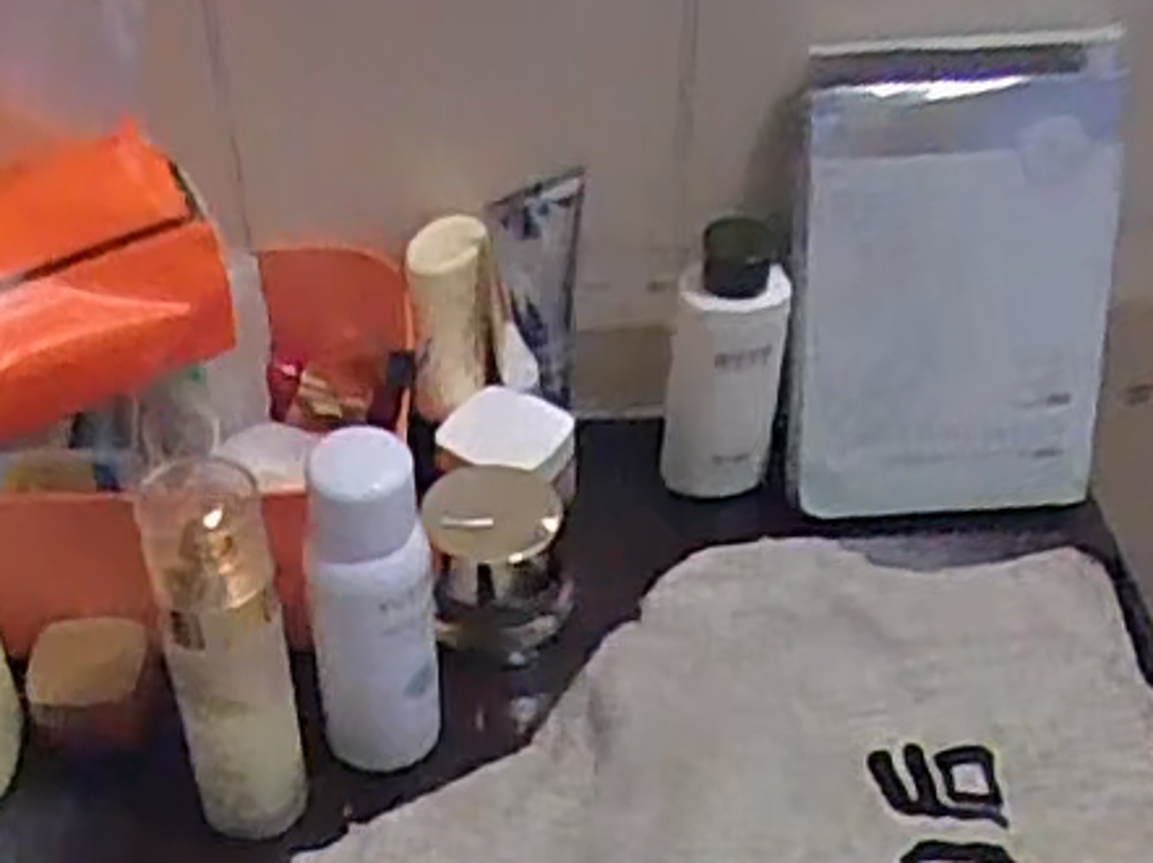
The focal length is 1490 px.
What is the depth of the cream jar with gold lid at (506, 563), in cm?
61.6
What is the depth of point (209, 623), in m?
0.494
